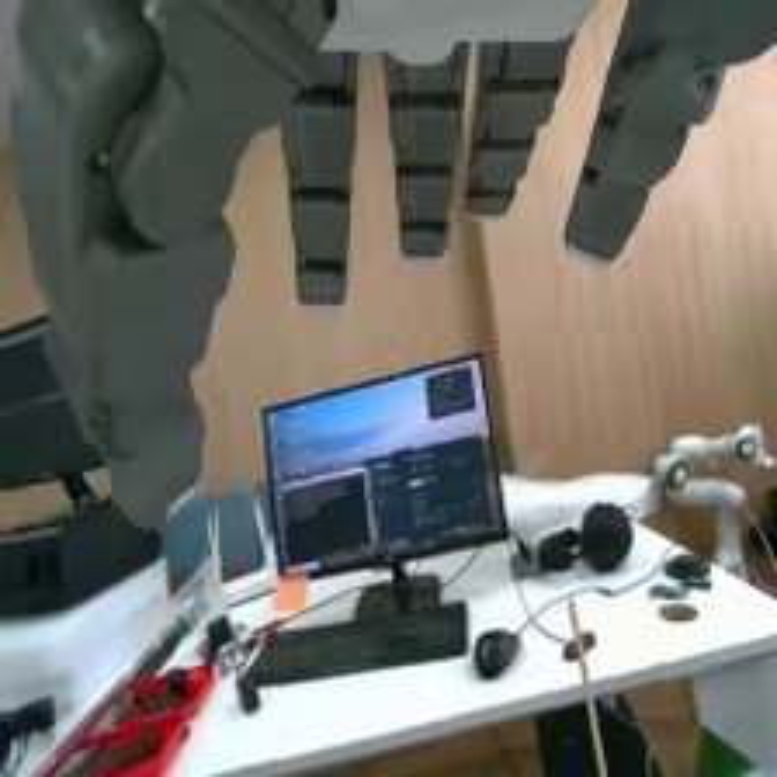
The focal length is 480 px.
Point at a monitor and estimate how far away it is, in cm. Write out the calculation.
Pixel: (393, 470)
Edge pixels: (269, 484), (489, 453)
Size in the image = sqrt((489 - 269)^2 + (484 - 453)^2) = 222 px
Real size ≈ 51.4 cm
Depth = focal length * real size / size in the image = 480 * 51.4 / 222 = 111.1 cm
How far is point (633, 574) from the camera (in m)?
0.955
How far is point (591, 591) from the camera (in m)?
0.933
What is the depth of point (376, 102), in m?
2.703
